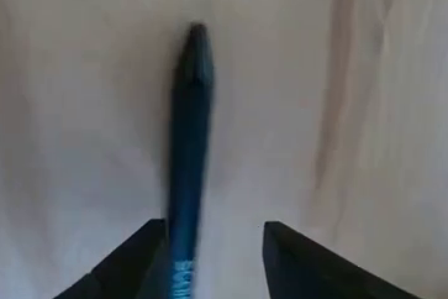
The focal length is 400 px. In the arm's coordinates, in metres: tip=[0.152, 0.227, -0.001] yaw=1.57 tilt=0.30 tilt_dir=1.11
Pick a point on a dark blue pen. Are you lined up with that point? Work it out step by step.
Dark blue pen: pixel (189, 136)
Going straight down, the gripper lands at: (196, 203)
Offset right in the image ≈ -0.004 m
Offset up in the image ≈ 0.025 m
Image right, in the arm's axes = (cos(yaw), sin(yaw)) = (cos(1.57), sin(1.57)) = (0.001, 1.000)
Image up, in the arm's axes = (-sin(yaw), cos(yaw)) = (-1.000, 0.001)
Move = offset right × image right + offset up × image up = -0.004 × (0.001, 1.000) + 0.025 × (-1.000, 0.001) = (-0.025, -0.004) m
Target = tip + move = (0.152, 0.227) + (-0.025, -0.004) = (0.127, 0.223) m
Length of the move = √((-0.025)² + (-0.004)²) = 0.025 m
Lined up (within 0.02 m)? 0.025 ≥ 0.02, so no
